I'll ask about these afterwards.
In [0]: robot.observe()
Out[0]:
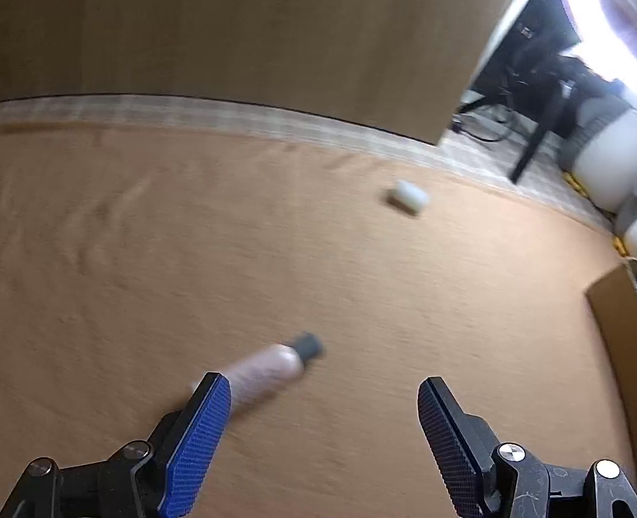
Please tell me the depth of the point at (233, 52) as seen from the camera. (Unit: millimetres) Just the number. 325
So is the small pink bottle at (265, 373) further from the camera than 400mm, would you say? no
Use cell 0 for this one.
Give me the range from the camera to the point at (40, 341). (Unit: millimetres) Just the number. 163
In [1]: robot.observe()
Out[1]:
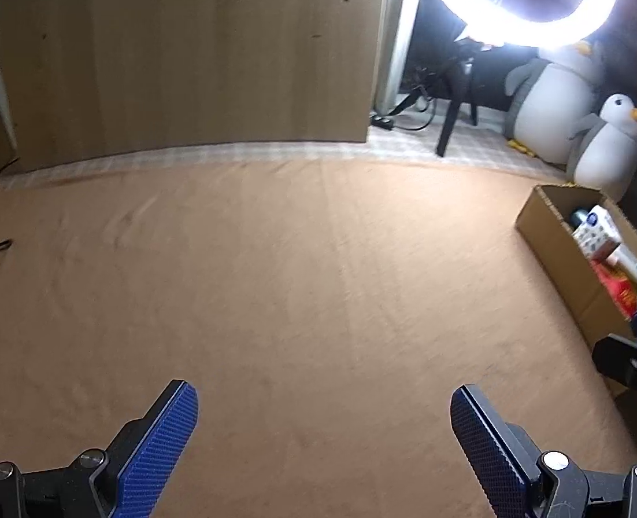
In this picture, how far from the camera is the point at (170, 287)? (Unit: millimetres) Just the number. 324
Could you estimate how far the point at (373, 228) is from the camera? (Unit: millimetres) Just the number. 401
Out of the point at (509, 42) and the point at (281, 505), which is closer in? point at (281, 505)
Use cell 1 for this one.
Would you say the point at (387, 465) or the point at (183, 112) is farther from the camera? point at (183, 112)
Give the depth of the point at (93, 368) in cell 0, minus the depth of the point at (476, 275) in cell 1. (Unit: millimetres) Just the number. -201
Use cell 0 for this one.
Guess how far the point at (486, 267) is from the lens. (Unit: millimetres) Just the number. 309
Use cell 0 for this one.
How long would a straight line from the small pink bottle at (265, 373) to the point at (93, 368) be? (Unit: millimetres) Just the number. 102
